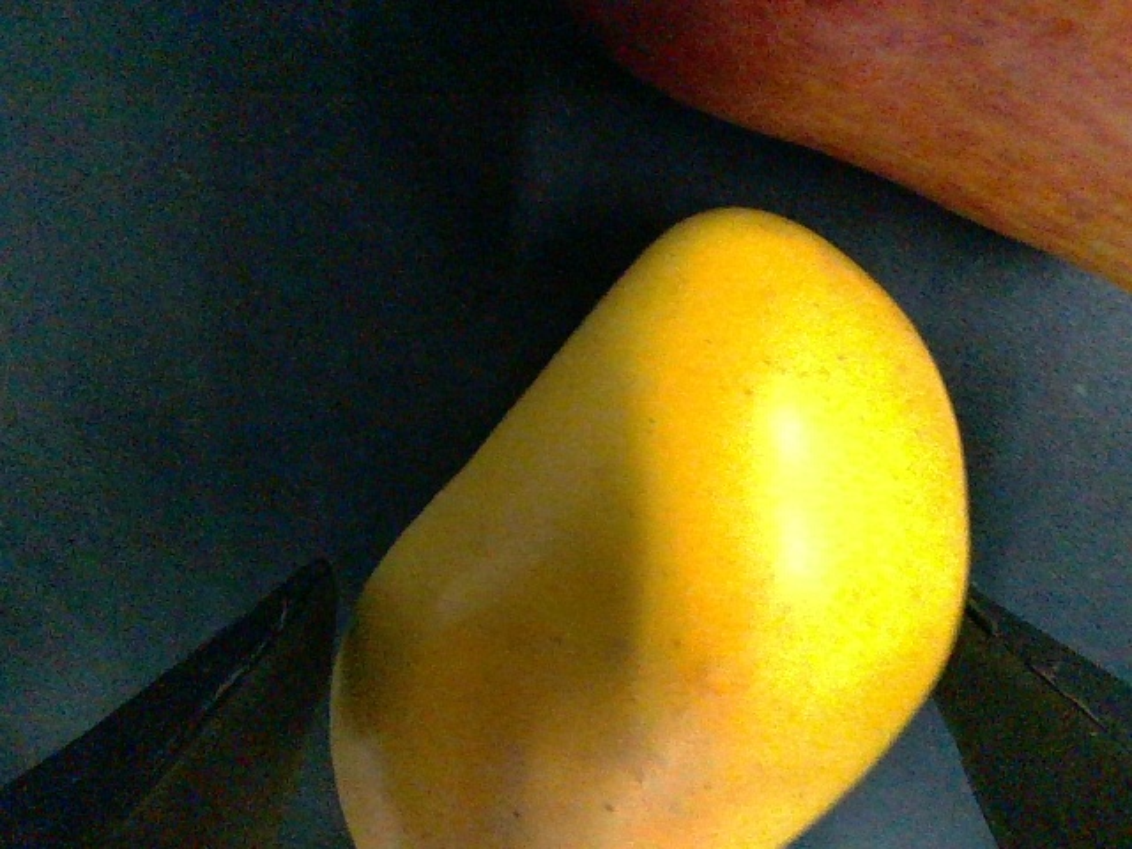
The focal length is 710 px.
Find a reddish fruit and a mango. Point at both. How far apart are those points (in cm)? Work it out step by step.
Reddish fruit: at (920, 89), depth ≈ 6.1 cm
Mango: at (674, 549), depth ≈ 6.9 cm
Gap in the image plane ≈ 4.6 cm
Depth gap = 6.9 − 6.1 = 0.8 cm
Distance = √(gap in the image plane² + depth gap²) = √(4.6² + 0.8²) = 4.7 cm
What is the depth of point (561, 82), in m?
0.102
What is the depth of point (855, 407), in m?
0.071
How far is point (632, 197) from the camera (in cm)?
10.3
